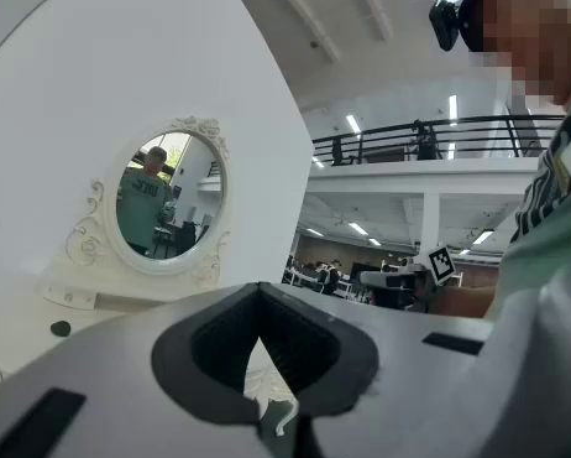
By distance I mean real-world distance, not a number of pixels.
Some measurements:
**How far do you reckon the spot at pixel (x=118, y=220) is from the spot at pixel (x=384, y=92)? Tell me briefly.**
roughly 5398mm

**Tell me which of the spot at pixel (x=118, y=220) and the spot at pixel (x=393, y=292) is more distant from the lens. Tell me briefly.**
Looks like the spot at pixel (x=118, y=220).

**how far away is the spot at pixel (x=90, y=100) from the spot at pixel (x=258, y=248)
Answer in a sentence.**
That's roughly 1071mm.

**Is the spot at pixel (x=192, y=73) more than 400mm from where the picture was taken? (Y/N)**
Y

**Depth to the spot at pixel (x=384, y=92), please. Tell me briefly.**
Close to 3582mm.

